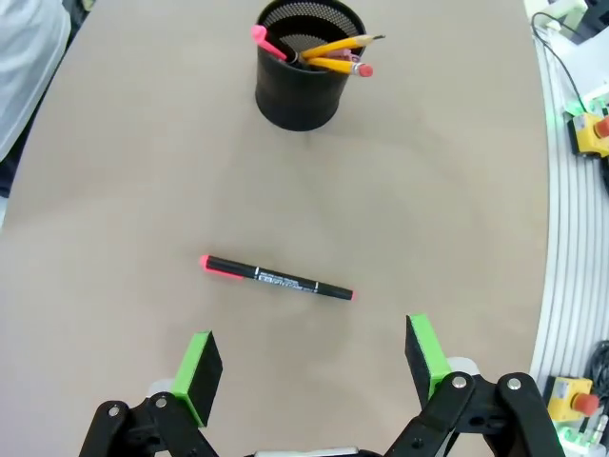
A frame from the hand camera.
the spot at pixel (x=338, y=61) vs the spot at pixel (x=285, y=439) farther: spot at pixel (x=285, y=439)
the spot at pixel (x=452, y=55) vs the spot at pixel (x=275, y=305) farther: spot at pixel (x=452, y=55)
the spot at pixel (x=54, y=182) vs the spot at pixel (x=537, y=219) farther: spot at pixel (x=537, y=219)
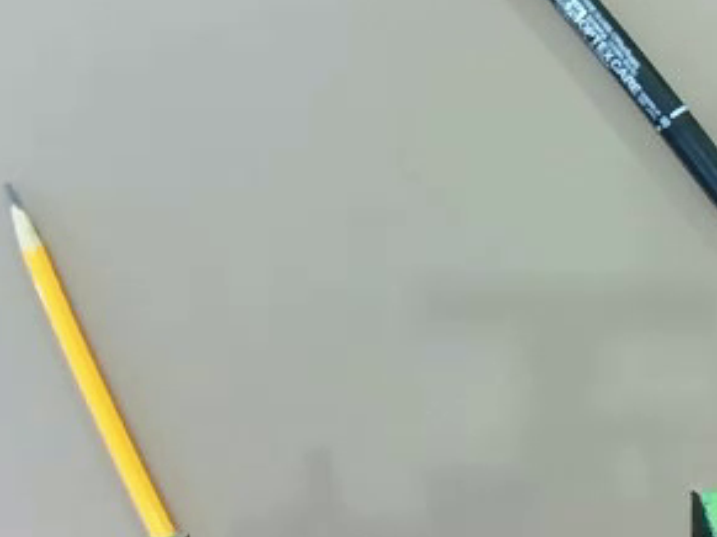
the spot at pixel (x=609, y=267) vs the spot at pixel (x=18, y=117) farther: spot at pixel (x=18, y=117)
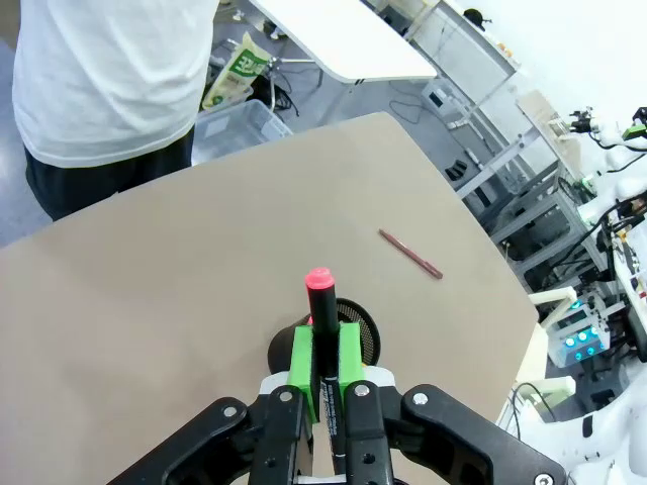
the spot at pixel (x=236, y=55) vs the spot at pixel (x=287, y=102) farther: spot at pixel (x=287, y=102)
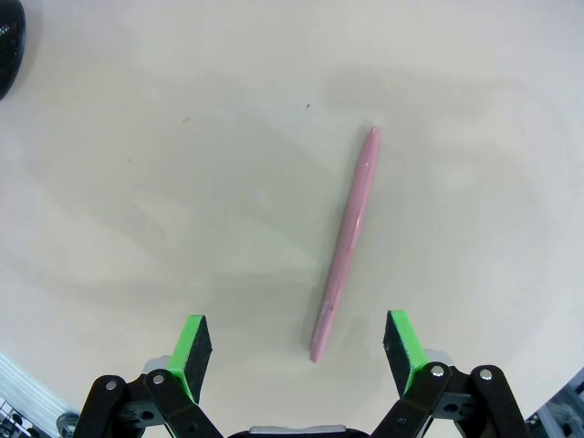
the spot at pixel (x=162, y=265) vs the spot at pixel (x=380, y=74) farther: spot at pixel (x=162, y=265)
